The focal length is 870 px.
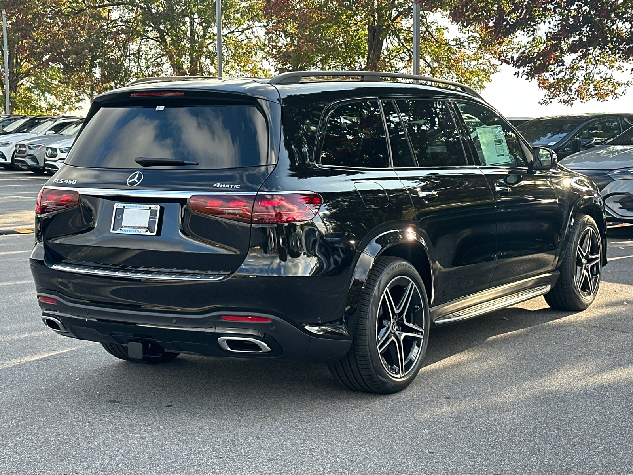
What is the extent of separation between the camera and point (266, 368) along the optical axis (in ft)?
18.0

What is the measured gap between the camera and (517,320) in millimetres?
6938

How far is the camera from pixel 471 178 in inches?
225

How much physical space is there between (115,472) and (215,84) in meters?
2.11

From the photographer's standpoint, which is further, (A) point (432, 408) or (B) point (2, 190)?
(B) point (2, 190)

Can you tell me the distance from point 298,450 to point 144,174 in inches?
64.2

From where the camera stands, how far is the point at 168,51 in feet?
128

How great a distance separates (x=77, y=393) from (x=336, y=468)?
1.87 meters

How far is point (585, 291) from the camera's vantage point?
7289mm

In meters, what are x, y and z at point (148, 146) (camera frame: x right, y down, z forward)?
(-0.90, -0.49, 4.66)

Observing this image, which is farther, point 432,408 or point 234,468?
point 432,408

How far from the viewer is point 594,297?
292 inches

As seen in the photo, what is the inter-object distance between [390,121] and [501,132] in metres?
1.47

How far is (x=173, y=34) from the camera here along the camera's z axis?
38.8 m

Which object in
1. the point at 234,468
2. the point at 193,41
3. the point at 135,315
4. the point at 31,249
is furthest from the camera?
the point at 193,41

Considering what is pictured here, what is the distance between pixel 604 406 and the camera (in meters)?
4.69

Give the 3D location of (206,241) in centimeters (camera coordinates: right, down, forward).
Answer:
(-55, 2, 434)

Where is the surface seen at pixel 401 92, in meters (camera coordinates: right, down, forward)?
(0.54, -0.92, 5.49)

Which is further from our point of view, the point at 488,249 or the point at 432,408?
the point at 488,249

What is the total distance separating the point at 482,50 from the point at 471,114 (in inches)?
1047

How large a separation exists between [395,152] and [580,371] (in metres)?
1.78

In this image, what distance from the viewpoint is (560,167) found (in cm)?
702

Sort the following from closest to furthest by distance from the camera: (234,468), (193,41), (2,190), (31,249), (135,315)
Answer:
1. (234,468)
2. (135,315)
3. (31,249)
4. (2,190)
5. (193,41)
